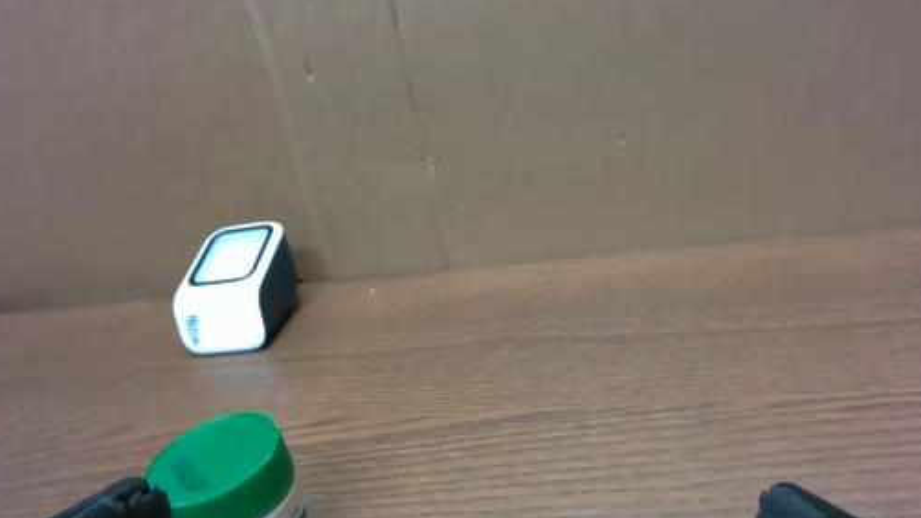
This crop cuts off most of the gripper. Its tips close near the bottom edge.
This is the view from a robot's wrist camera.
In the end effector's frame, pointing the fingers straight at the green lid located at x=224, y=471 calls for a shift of 0.118 m to the left and 0.120 m down.
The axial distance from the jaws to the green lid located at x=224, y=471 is 0.146 m.
